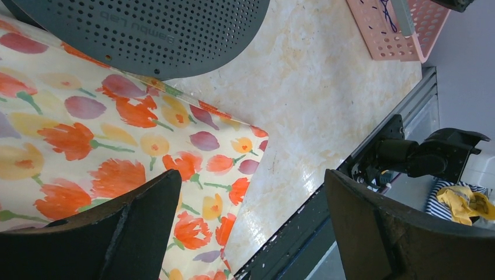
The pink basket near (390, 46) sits 40.5 cm from the camera.
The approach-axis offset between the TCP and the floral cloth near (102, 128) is 6.1 cm.
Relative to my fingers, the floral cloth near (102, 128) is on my left.
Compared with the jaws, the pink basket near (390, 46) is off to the right.
